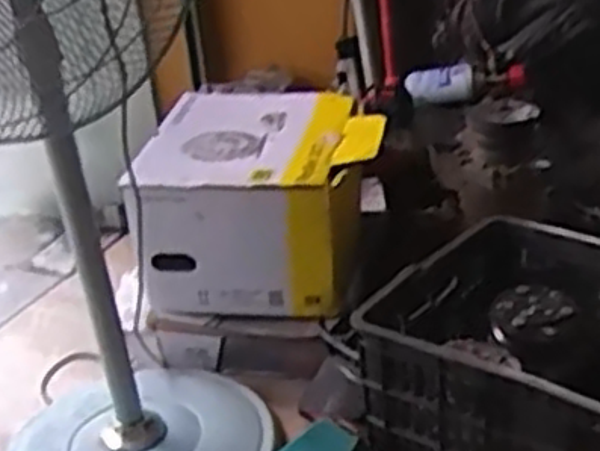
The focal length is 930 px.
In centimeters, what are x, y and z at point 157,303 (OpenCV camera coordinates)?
(-21.4, 11.8, 139.7)

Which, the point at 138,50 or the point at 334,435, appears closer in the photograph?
the point at 138,50

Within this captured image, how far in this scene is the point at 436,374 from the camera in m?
1.059

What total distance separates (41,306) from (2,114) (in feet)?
2.974

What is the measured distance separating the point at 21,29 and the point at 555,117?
1127 millimetres

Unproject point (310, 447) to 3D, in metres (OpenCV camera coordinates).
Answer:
(0.013, 0.272, 1.121)

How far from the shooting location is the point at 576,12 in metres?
1.676

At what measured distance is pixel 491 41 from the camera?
5.481 ft

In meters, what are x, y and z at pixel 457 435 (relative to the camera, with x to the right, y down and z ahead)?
(0.188, 0.251, 1.092)

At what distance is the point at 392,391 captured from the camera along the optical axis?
1100 mm

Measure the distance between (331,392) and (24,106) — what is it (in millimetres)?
594

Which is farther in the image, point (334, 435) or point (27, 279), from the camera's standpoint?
point (27, 279)

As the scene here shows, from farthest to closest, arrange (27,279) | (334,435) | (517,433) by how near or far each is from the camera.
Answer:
(27,279) → (334,435) → (517,433)

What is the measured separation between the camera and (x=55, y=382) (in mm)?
1507

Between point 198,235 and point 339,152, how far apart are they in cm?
24.2

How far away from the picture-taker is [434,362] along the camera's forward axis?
104.8 cm

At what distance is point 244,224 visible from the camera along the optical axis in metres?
1.338

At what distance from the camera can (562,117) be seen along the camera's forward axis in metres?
1.736

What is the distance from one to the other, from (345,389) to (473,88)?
2.219 feet

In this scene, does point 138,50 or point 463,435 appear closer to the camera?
point 138,50

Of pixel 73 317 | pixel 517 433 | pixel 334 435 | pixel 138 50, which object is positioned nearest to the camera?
pixel 138 50

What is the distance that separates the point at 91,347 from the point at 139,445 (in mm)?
360

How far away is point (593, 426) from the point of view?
921 mm
